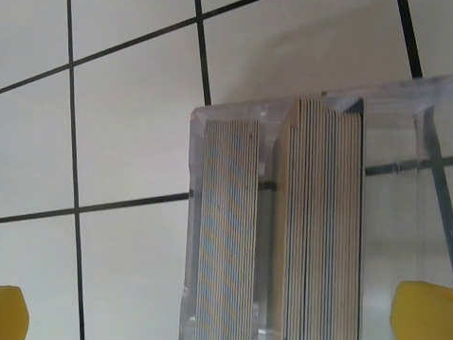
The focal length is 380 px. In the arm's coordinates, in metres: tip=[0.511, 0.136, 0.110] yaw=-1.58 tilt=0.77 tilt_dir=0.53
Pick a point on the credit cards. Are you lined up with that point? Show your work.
Credit cards: at (314, 248)
Where the gripper would land if lowered straight down: (297, 269)
Gap right in the image ≈ 0.019 m
Gap up in the image ≈ 0.011 m
Image right, in the arm's axes = (cos(yaw), sin(yaw)) = (cos(-1.58), sin(-1.58)) = (-0.009, -1.000)
Image up, in the arm's axes = (-sin(yaw), cos(yaw)) = (1.000, -0.009)
Move = gap right × image right + gap up × image up = 0.019 × (-0.009, -1.000) + 0.011 × (1.000, -0.009) = (0.011, -0.019) m
New position = tip + move = (0.511, 0.136) + (0.011, -0.019) = (0.522, 0.117) m
Length of the move = √(0.011² + (-0.019)²) = 0.022 m
Lined up (within 0.02 m)? 0.022 ≥ 0.02, so no
